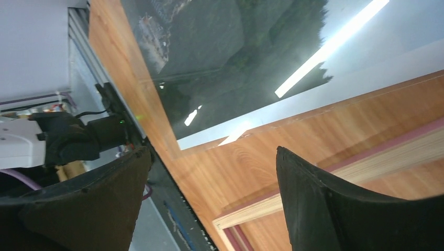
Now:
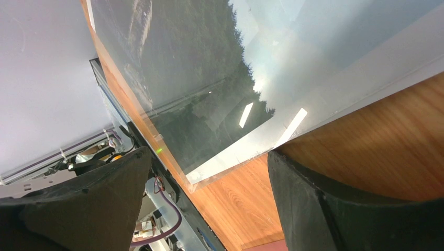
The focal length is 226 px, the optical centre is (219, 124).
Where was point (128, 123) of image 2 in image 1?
[102, 84]
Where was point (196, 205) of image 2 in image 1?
[174, 174]
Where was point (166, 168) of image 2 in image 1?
[144, 135]
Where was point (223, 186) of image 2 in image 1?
[231, 144]
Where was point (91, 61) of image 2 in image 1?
[70, 9]
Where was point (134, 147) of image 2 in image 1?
[106, 111]
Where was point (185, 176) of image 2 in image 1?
[176, 141]
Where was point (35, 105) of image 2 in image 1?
out of view
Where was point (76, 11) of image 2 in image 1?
out of view
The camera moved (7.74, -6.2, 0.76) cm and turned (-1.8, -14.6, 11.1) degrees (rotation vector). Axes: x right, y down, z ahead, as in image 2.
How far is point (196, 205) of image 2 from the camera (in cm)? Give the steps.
In image 1: (174, 174)
Lens distortion: small
With the camera's turn undone = (174, 174) rotated by (1.8, 14.6, -11.1) degrees = (241, 168)
Disparity in x = 241 - 196 = 45 px
Pixels from centre = 241 - 219 = 22 px
Depth = (focal length * move right - pixels from centre * move ahead) / disparity = (226 * 7.74 - 22 * 0.76) / 45 = (1749.24 - 16.72) / 45 = 1732.52 / 45 = 38.5 cm
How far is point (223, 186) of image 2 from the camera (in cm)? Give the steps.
In image 1: (231, 144)
Lens distortion: small
With the camera's turn undone = (231, 144) rotated by (1.8, 14.6, -11.1) degrees = (294, 129)
Disparity in x = 294 - 223 = 71 px
Pixels from centre = 294 - 219 = 75 px
Depth = (focal length * move right - pixels from centre * move ahead) / disparity = (226 * 7.74 - 75 * 0.76) / 71 = (1749.24 - 57) / 71 = 1692.24 / 71 = 23.8 cm
